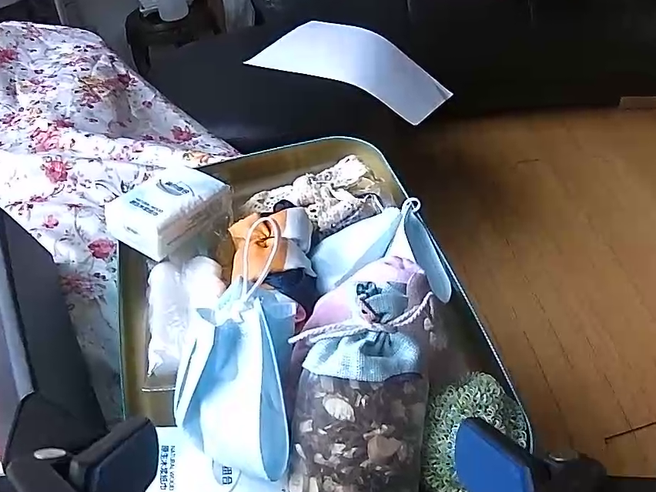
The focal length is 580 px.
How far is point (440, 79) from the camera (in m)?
0.987
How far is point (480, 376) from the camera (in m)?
0.266
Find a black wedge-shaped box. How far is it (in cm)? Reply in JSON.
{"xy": [31, 333], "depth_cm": 27.2}
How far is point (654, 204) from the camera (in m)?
0.933
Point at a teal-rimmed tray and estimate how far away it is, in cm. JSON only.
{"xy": [463, 336], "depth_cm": 31.0}
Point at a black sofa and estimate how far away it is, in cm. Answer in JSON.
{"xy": [489, 10], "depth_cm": 89.7}
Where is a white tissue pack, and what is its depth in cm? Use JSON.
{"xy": [169, 214], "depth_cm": 35.4}
